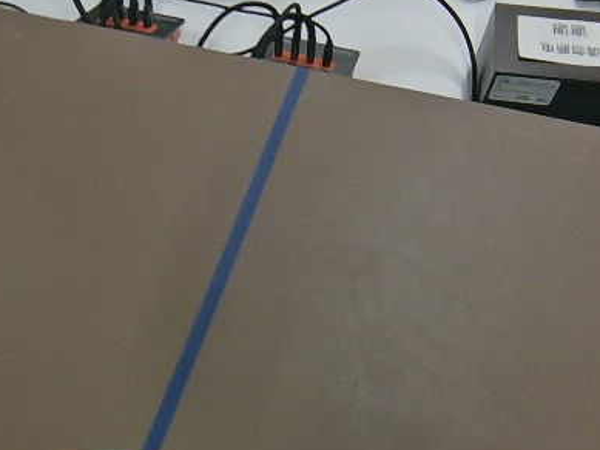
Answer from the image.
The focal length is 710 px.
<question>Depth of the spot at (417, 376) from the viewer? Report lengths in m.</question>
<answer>0.428m.</answer>
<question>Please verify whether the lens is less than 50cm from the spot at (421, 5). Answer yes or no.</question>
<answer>No.</answer>
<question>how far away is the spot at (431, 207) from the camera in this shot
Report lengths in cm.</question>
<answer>48.6cm.</answer>
